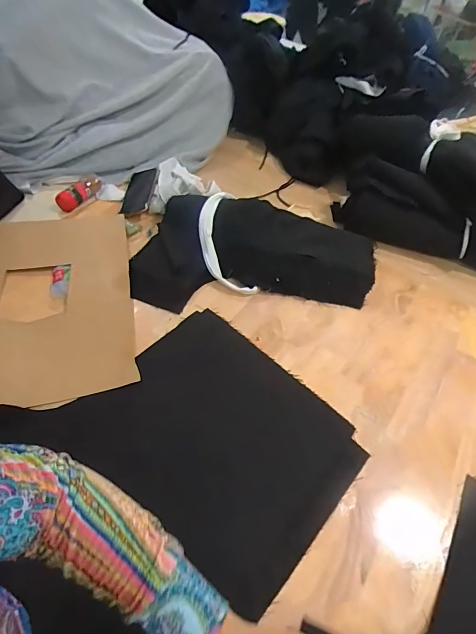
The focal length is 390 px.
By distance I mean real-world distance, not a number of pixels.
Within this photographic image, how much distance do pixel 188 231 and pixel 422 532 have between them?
616 millimetres

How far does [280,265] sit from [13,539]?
564 millimetres

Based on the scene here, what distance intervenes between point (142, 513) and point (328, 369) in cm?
36.8

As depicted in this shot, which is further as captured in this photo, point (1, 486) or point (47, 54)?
point (47, 54)

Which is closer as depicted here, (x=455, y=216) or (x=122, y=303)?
(x=122, y=303)

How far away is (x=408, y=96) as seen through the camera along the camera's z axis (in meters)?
0.92

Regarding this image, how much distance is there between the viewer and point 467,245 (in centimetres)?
80.3

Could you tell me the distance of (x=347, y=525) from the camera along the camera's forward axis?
48.9 centimetres

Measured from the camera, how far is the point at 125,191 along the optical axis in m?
0.90

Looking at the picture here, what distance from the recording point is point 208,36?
1105mm

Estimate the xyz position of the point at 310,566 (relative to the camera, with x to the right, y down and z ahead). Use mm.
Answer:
(85, 292, 455)

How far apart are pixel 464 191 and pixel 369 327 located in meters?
0.36

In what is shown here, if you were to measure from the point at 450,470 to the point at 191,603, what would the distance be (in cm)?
40.6

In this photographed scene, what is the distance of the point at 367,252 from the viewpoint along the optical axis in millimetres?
762

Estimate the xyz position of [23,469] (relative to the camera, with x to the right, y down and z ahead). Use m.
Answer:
(-0.171, 0.121, 0.310)

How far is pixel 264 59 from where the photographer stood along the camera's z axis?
948 millimetres

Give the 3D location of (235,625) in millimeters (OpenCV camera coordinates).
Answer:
(-2, 259, 325)

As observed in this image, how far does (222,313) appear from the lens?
698 mm

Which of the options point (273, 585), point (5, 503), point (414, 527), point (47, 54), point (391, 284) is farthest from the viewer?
point (47, 54)

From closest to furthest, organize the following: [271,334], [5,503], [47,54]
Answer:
[5,503], [271,334], [47,54]

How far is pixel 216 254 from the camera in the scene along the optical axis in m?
0.73

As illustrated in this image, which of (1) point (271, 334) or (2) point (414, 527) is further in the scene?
(1) point (271, 334)

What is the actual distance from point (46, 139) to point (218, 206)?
1.481 feet
